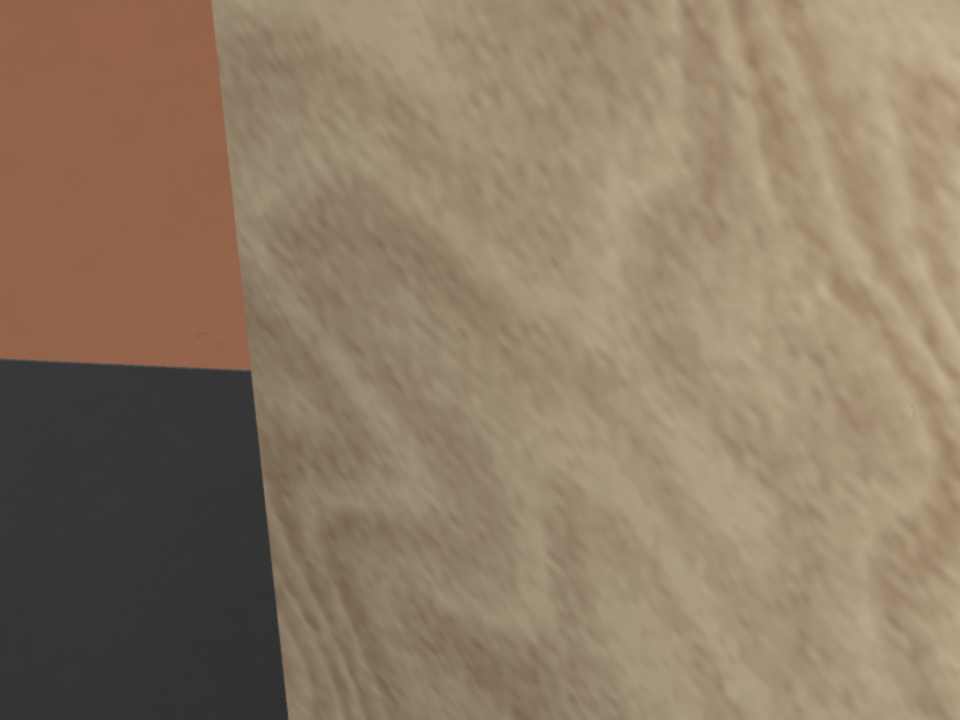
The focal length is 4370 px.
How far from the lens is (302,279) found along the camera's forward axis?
1.935 ft

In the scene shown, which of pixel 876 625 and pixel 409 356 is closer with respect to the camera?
pixel 876 625

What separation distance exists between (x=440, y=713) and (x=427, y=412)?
0.240 feet

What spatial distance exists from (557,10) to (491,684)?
0.154 m

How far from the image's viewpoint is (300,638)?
66.8 cm

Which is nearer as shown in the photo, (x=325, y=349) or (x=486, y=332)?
(x=486, y=332)

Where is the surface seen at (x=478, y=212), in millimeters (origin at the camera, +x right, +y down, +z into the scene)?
(0, -18, 536)

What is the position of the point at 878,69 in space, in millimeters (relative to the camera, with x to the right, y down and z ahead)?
(41, -30, 444)

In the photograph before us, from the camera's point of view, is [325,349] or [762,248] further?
[325,349]

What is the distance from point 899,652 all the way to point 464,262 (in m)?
0.077

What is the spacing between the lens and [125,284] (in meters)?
1.932

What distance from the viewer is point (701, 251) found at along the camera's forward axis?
1.628ft

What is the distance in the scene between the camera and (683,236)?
19.59 inches

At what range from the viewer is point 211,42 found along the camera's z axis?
2021mm

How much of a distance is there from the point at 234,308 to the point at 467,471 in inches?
52.93

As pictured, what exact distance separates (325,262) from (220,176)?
1395mm

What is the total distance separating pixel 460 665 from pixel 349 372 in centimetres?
5.3

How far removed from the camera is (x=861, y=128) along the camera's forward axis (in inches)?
17.85

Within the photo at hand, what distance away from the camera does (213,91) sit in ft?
6.568

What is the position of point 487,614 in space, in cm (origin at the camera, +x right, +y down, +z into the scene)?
(0.1, 3.5, 60.5)

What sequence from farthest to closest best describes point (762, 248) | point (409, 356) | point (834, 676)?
point (409, 356)
point (834, 676)
point (762, 248)

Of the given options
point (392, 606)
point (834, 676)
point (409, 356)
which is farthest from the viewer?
point (392, 606)

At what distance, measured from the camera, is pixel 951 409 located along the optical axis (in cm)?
47.2
